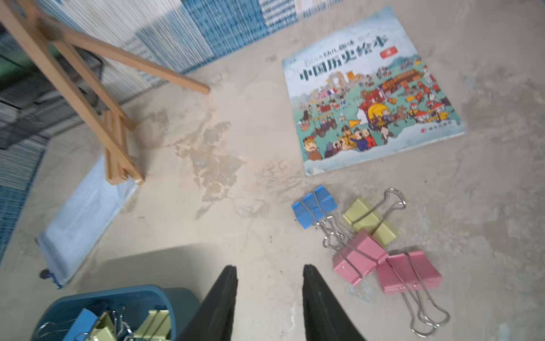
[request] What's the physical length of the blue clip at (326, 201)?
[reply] Looks like 5.1 cm.
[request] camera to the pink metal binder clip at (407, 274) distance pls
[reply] Approximately 18.8 cm.
